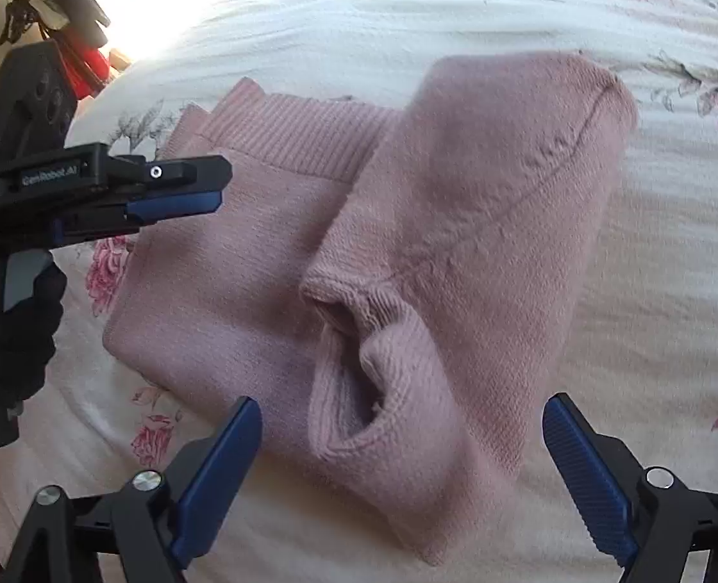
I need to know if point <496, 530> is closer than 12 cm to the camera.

No

